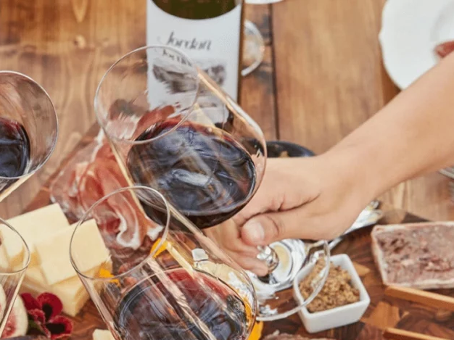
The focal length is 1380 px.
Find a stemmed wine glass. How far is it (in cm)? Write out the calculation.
Position in the image: (199, 159)
Edges: (120, 59), (310, 301)
Apparent size = sqrt((310 - 120)**2 + (301 - 59)**2) = 308 px
Actual size ~ 19.5 cm
Depth = focal length * actual size / apparent size = 1380 * 19.5 / 308 = 87.4 cm
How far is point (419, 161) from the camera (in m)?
1.013
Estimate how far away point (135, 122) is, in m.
0.886
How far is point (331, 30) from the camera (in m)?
1.185
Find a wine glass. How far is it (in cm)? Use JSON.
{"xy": [185, 317], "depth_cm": 79.6}
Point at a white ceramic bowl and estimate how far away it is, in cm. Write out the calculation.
Position in the image: (339, 311)
Edges: (308, 332), (357, 272)
Apparent size = sqrt((357 - 308)**2 + (332 - 272)**2) = 77 px
Actual size ~ 5.6 cm
Depth = focal length * actual size / apparent size = 1380 * 5.6 / 77 = 100.4 cm
